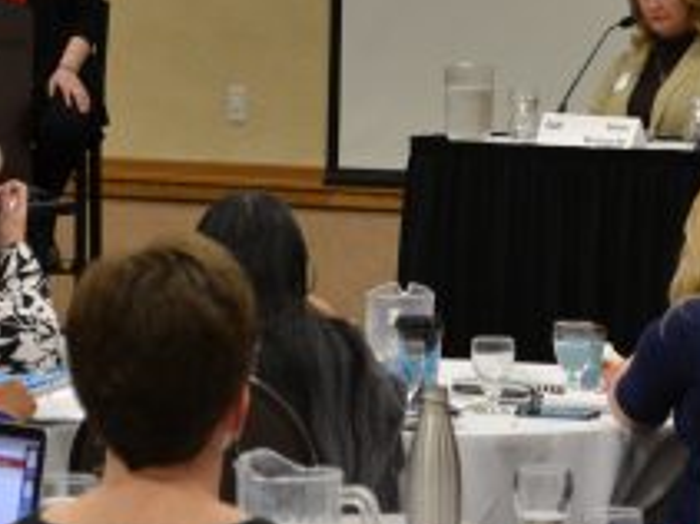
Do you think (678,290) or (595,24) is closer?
(678,290)

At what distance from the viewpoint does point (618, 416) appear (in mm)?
8002

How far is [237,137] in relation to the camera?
16.5 metres

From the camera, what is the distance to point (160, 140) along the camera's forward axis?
16628 mm

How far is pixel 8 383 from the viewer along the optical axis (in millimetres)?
8130

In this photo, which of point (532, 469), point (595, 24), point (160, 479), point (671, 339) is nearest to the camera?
point (160, 479)

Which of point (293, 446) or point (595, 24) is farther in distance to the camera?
point (595, 24)

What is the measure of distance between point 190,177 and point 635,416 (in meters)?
8.67

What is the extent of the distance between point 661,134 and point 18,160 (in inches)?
72.6

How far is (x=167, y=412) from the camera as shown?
13.5ft

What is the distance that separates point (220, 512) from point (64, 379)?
430cm

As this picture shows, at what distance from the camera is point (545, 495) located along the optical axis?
585cm

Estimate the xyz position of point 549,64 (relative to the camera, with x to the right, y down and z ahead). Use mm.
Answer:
(697, -692, 15717)

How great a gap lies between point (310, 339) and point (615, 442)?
113 cm

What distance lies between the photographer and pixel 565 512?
5920 mm

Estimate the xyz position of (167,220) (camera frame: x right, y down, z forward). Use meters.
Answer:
(-0.67, -0.15, 16.60)

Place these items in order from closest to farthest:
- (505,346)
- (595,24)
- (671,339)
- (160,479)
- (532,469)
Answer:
1. (160,479)
2. (532,469)
3. (671,339)
4. (505,346)
5. (595,24)

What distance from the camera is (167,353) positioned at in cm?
410

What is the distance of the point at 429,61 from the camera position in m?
16.0

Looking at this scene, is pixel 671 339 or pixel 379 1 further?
pixel 379 1

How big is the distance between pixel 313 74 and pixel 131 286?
1217 centimetres

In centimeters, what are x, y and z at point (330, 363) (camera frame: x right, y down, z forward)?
(-3, 16, 716)

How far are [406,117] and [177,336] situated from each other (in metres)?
12.0
